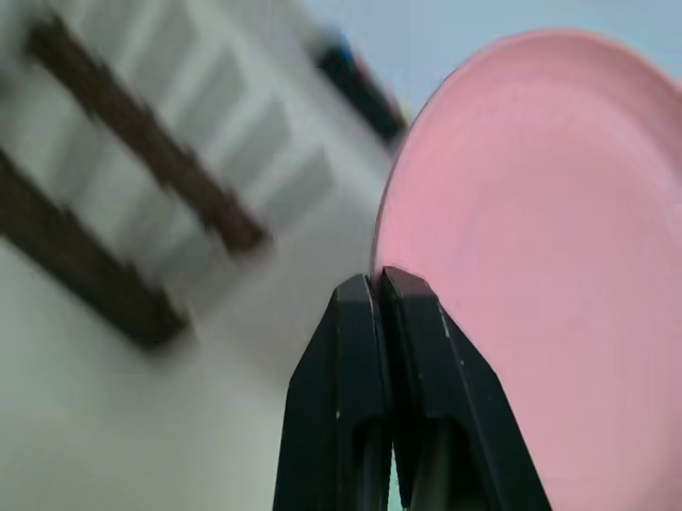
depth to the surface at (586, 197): 153 mm.
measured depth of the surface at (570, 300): 141 mm.
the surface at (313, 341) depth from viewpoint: 72 mm.
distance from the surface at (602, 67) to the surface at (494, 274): 90 mm.
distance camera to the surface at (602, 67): 150 mm.
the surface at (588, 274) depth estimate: 147 mm.
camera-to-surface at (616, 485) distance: 138 mm.
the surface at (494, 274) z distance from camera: 130 mm.
